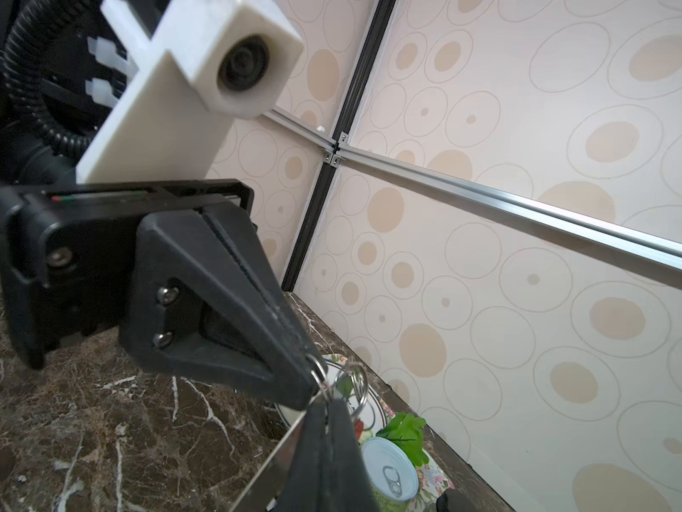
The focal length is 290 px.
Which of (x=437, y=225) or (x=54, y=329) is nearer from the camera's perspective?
(x=54, y=329)

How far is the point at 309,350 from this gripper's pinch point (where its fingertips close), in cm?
2.1

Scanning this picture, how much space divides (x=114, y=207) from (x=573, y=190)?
0.606m

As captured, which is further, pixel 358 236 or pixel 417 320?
pixel 358 236

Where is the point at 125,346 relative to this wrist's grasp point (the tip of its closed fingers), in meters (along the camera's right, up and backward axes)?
(-0.085, 0.014, -0.022)

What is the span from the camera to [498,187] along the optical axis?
0.557 m

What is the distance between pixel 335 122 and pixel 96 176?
77.8cm

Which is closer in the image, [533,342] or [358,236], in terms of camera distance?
[533,342]

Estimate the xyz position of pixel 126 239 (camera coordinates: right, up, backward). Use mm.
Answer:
(-74, 5, -95)

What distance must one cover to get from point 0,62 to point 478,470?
73.1cm

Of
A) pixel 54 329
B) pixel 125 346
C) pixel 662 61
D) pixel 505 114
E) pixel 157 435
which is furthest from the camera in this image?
pixel 505 114

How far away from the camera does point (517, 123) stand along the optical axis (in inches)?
21.31

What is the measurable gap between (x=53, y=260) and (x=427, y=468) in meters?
0.538

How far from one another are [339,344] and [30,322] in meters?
0.647

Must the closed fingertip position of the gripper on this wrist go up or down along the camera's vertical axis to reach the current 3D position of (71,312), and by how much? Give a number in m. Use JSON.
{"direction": "up", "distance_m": 0.031}

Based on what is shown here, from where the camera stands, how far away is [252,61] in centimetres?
9.0

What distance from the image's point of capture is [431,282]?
0.634 metres

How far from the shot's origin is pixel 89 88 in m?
0.126

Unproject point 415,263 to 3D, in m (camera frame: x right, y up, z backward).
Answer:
(0.168, -0.015, -0.659)

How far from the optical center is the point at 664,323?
417 millimetres

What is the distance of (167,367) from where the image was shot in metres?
0.114

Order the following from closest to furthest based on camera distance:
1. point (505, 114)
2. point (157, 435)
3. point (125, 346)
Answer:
1. point (125, 346)
2. point (157, 435)
3. point (505, 114)

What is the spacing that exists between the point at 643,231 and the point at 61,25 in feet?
2.089

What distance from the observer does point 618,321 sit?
1.463ft

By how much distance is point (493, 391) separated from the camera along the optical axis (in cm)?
54.3

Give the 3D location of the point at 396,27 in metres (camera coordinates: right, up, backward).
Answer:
(0.140, 0.545, -0.729)

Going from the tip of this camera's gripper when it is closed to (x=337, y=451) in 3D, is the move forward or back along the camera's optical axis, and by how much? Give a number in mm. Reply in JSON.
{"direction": "back", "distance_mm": 24}
